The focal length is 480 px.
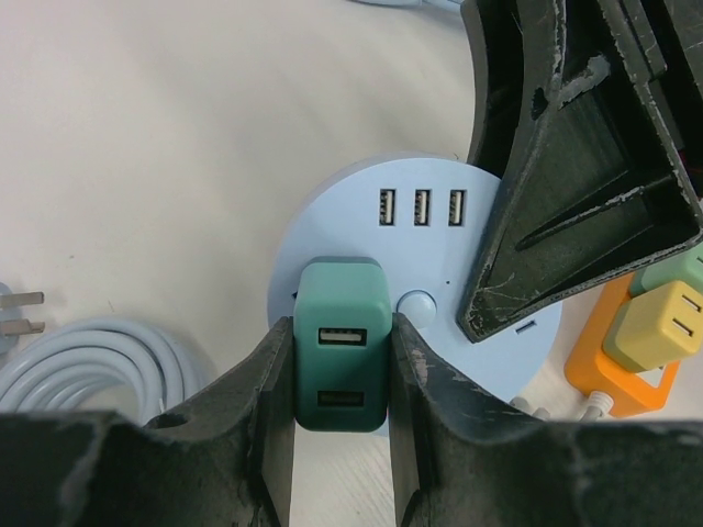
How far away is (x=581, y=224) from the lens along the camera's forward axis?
156 millimetres

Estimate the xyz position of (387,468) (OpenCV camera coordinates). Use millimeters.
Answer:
(20, 112, 259)

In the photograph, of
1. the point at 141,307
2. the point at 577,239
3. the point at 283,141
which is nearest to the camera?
the point at 577,239

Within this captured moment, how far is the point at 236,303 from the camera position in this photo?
0.282 meters

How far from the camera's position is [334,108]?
14.18 inches

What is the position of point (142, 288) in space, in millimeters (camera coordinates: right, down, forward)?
(-121, 14, 274)

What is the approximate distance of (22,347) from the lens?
248 millimetres

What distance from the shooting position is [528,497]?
37mm

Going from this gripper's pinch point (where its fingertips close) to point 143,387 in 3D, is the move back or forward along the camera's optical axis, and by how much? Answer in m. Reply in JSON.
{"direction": "forward", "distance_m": 0.076}

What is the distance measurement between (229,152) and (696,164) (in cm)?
26.6

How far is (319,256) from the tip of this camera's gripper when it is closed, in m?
0.026

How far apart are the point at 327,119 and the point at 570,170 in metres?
0.235

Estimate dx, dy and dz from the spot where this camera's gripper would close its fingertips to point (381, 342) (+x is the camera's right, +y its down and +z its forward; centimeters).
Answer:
(1.0, 0.1, -2.7)

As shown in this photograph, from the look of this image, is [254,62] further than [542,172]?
Yes

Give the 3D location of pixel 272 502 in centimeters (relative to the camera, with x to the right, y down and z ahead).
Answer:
(-1.4, 4.1, 8.1)

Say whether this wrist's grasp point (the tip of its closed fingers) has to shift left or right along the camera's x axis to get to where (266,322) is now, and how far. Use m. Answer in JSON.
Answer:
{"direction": "left", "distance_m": 0.048}

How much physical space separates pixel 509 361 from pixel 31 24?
1.281 ft

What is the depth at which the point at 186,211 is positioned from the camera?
0.985 feet

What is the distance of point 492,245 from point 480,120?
0.187 ft

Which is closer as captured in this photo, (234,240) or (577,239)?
(577,239)

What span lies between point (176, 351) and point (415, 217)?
0.501 feet

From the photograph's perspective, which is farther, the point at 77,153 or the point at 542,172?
the point at 77,153

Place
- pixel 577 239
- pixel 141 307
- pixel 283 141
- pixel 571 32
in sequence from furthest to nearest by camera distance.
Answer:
pixel 283 141 → pixel 141 307 → pixel 577 239 → pixel 571 32

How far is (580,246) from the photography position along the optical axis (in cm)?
15.8

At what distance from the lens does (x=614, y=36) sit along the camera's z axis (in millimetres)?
128

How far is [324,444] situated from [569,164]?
18.9cm

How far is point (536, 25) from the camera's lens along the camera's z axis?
13.5cm
